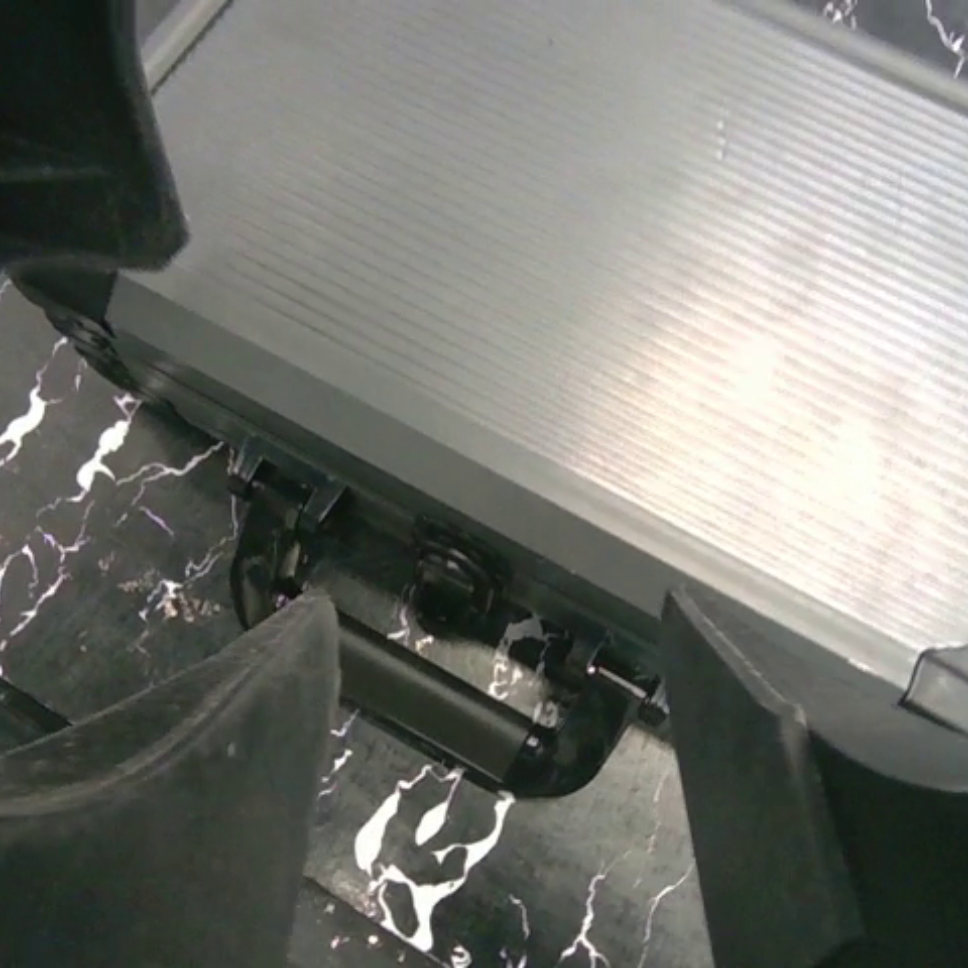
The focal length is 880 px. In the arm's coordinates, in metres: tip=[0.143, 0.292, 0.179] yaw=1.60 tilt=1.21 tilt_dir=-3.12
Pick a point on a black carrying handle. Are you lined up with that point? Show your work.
Black carrying handle: at (462, 710)
Going straight down, the gripper lands at: (494, 696)
Gap right in the image ≈ -0.010 m
Gap up in the image ≈ -0.005 m
Image right, in the arm's axes = (cos(yaw), sin(yaw)) = (cos(1.60), sin(1.60)) = (-0.029, 1.000)
Image up, in the arm's axes = (-sin(yaw), cos(yaw)) = (-1.000, -0.029)
Move = gap right · image right + gap up · image up = -0.010 · (-0.029, 1.000) + (-0.005) · (-1.000, -0.029) = (0.005, -0.010) m
New position = tip + move = (0.143, 0.292) + (0.005, -0.010) = (0.148, 0.282) m
Length of the move = √(0.005² + (-0.010)²) = 0.011 m
Lined up (within 0.02 m)? 0.011 < 0.02, so yes
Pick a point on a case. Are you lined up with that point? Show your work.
Case: at (664, 263)
Going straight down, the gripper lands at: (494, 696)
Gap right in the image ≈ 0.047 m
Gap up in the image ≈ 0.110 m
Image right, in the arm's axes = (cos(yaw), sin(yaw)) = (cos(1.60), sin(1.60)) = (-0.029, 1.000)
Image up, in the arm's axes = (-sin(yaw), cos(yaw)) = (-1.000, -0.029)
Move = gap right · image right + gap up · image up = 0.047 · (-0.029, 1.000) + 0.110 · (-1.000, -0.029) = (-0.111, 0.044) m
New position = tip + move = (0.143, 0.292) + (-0.111, 0.044) = (0.032, 0.336) m
Length of the move = √((-0.111)² + 0.044²) = 0.119 m
Lined up (within 0.02 m)? 0.119 ≥ 0.02, so no
